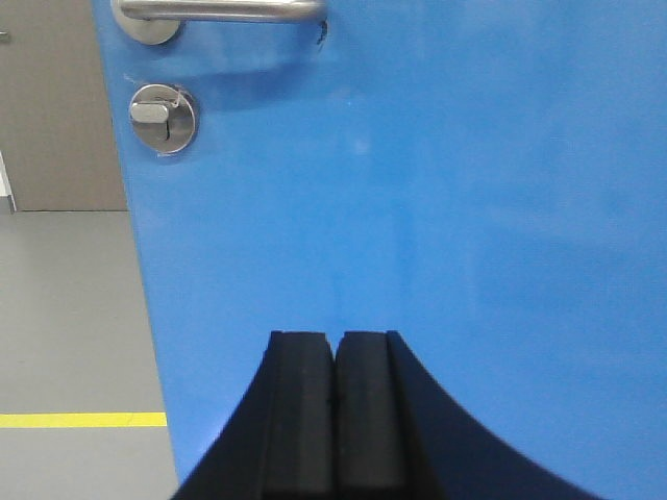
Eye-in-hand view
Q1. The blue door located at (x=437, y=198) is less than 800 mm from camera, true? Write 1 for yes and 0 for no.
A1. 1

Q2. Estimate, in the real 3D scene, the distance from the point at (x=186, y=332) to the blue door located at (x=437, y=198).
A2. Approximately 251 mm.

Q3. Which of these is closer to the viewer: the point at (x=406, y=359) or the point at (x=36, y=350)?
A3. The point at (x=406, y=359).

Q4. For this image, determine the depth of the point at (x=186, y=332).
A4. Approximately 464 mm.

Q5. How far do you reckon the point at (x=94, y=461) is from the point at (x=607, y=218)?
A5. Approximately 1404 mm.

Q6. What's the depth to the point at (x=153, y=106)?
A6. Approximately 373 mm.

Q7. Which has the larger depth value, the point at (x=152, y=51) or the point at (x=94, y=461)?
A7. The point at (x=94, y=461).

